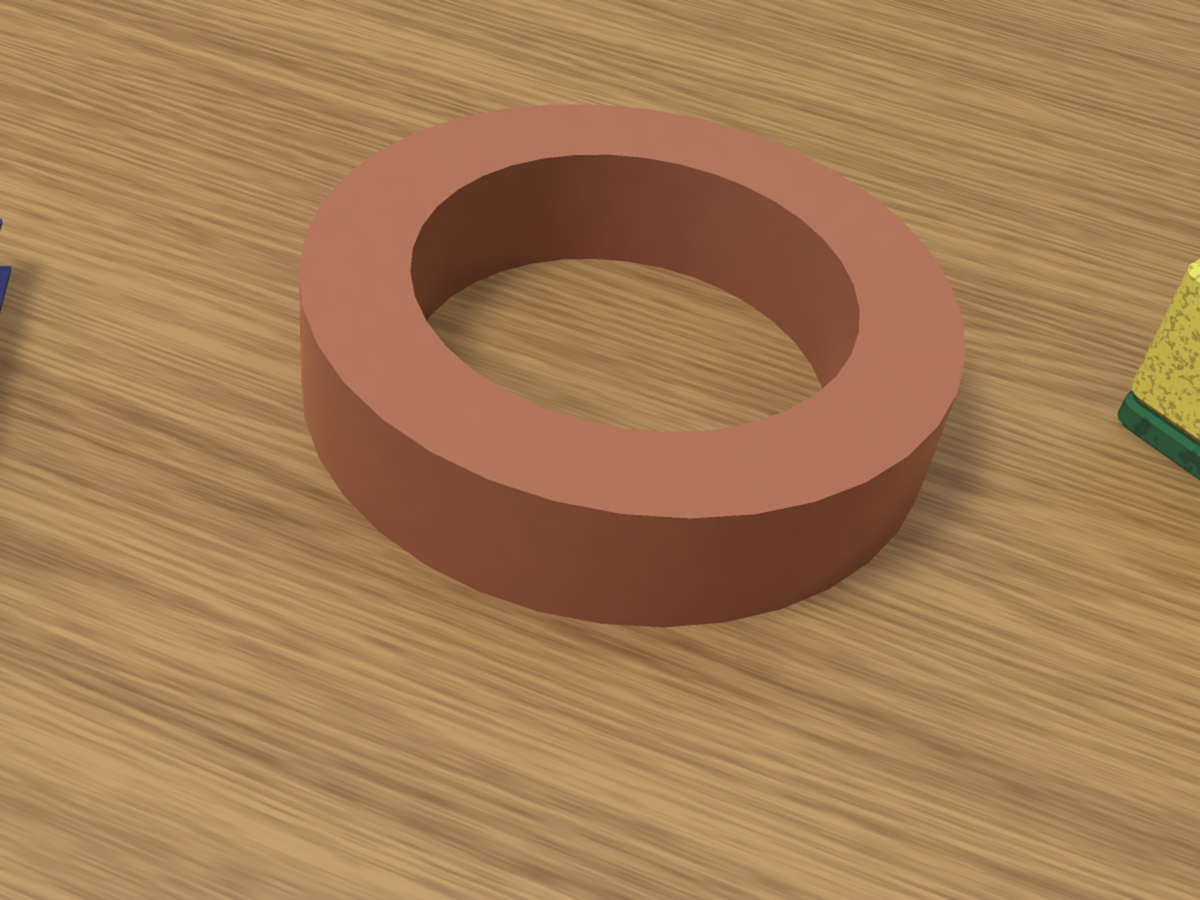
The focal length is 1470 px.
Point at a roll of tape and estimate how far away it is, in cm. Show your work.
Position in the image: (598, 486)
Endpoints: (299, 303), (943, 427)
Apparent size = √((943 − 299)² + (427 − 303)²) = 656 px
Real size ≈ 10.3 cm
Depth = focal length × real size / apparent size = 1470 × 10.3 / 656 = 23.1 cm
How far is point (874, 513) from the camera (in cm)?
22.8
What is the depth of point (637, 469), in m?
0.214
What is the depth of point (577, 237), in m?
0.287
